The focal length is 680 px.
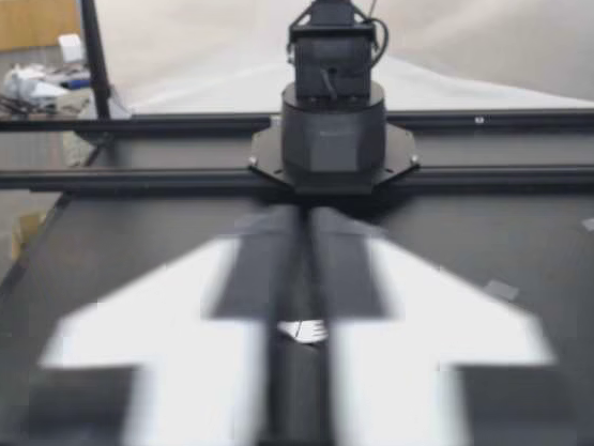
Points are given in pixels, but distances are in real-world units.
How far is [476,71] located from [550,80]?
0.114m

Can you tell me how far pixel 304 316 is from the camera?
1.995 ft

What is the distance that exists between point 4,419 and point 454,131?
0.706 m

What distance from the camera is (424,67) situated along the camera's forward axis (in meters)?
1.099

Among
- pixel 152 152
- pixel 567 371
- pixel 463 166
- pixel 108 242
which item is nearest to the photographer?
pixel 567 371

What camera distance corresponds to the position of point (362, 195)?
2.656 feet

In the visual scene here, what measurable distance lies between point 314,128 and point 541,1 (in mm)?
463

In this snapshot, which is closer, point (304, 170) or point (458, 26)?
point (304, 170)

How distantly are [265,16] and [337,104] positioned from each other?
288 millimetres

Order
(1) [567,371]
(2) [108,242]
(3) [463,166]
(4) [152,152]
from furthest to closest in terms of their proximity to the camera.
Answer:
(4) [152,152], (3) [463,166], (2) [108,242], (1) [567,371]

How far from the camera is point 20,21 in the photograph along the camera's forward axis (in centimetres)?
454.9

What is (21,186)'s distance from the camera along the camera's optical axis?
2.812 ft

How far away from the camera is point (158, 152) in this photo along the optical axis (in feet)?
3.111

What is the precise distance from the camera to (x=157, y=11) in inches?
38.90

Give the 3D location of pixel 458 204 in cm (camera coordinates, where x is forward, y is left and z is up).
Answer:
(79.0, -18.7, 2.1)

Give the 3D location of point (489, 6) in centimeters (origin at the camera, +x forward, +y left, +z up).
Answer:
(103.3, -29.2, 32.8)

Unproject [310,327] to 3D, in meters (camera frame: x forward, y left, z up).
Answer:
(0.586, -0.012, -0.090)

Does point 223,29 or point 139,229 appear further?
point 223,29

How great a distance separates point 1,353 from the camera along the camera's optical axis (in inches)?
23.00

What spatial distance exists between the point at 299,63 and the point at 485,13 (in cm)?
39.5

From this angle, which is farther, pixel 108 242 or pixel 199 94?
pixel 199 94

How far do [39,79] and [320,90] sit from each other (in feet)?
10.827

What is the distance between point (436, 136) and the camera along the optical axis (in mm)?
969
